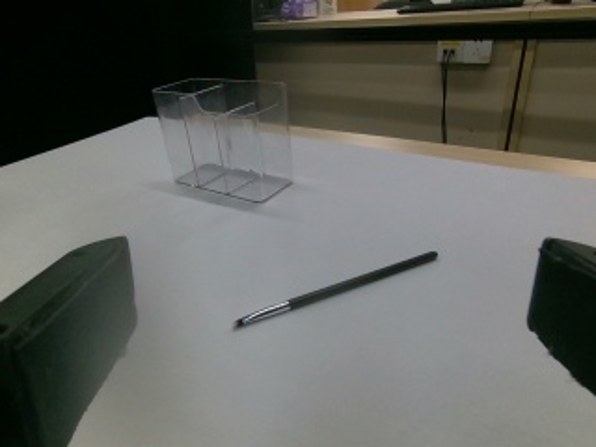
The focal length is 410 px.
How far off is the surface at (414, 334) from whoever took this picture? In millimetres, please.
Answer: That's 231 millimetres.
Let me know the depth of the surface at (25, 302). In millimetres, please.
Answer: About 62 millimetres from the camera.
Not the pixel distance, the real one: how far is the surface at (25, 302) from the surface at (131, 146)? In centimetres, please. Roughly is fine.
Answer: Roughly 57 centimetres.
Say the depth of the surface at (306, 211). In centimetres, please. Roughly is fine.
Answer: Looks like 37 centimetres.
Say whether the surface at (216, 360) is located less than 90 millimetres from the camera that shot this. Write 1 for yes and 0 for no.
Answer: 0
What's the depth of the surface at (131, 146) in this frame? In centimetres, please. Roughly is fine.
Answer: It's about 58 centimetres away.
